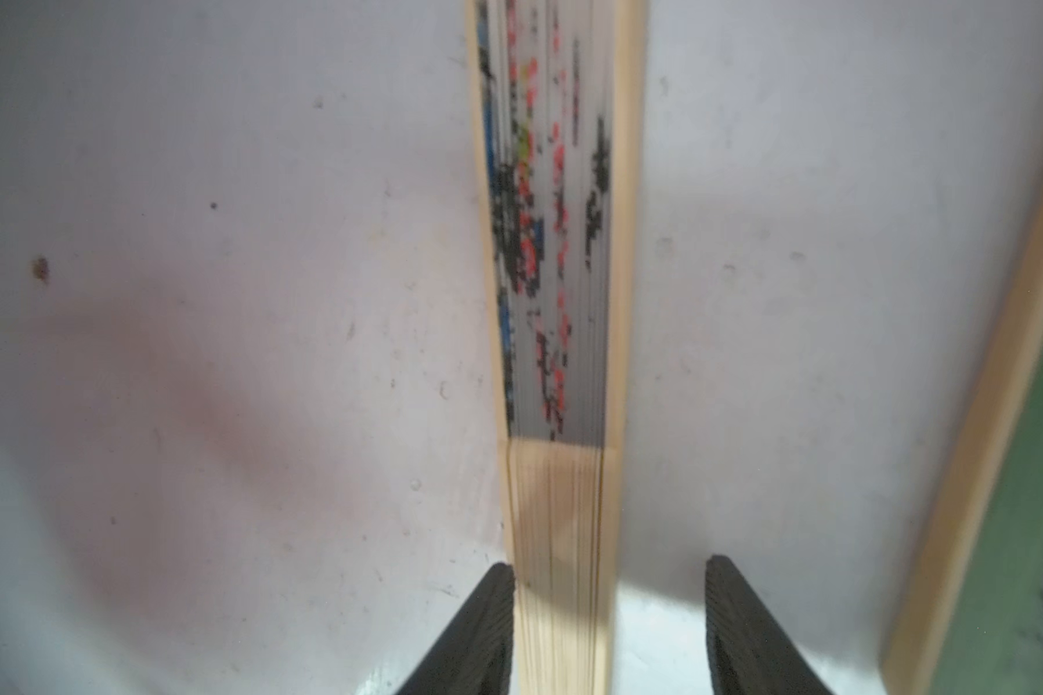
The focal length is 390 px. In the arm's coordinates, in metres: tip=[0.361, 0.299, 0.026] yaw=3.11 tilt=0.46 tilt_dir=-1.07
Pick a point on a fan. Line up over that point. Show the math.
Fan: at (561, 511)
Where the gripper would land: (574, 562)
Error right in the picture ≈ -0.003 m
Error up in the picture ≈ 0.013 m
Picture right, in the arm's axes = (cos(yaw), sin(yaw)) = (cos(3.11), sin(3.11)) = (-1.000, 0.032)
Picture up, in the arm's axes = (-sin(yaw), cos(yaw)) = (-0.032, -1.000)
Move = error right * picture right + error up * picture up = -0.003 * (-1.000, 0.032) + 0.013 * (-0.032, -1.000) = (0.003, -0.013) m
New position = tip + move = (0.361, 0.299) + (0.003, -0.013) = (0.364, 0.286) m
Length of the move = sqrt(0.003^2 + (-0.013)^2) = 0.013 m
Lined up already (within 0.02 m)? 0.013 < 0.02, so yes
